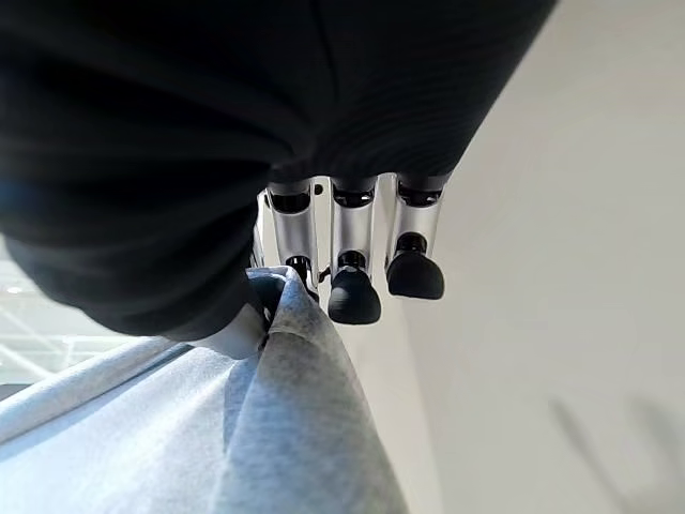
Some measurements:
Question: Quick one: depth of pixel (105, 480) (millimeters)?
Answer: Somewhere near 104 mm.

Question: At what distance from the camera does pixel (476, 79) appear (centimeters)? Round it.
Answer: Somewhere near 6 cm.

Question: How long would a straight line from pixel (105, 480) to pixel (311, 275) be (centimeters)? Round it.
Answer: Around 10 cm.

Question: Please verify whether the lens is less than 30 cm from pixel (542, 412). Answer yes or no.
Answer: no

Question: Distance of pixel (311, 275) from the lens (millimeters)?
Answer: Approximately 162 mm.

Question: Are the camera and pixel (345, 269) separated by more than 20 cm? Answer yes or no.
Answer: no

